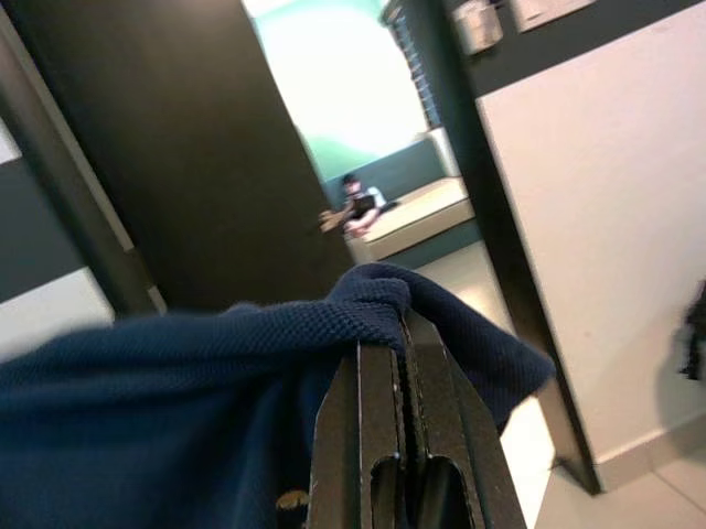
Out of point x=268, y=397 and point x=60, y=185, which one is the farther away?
point x=60, y=185
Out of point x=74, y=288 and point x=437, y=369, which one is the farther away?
point x=74, y=288
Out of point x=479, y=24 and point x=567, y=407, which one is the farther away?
point x=567, y=407
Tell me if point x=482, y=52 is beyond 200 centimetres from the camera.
no
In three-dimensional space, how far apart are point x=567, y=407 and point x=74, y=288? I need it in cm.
109 centimetres
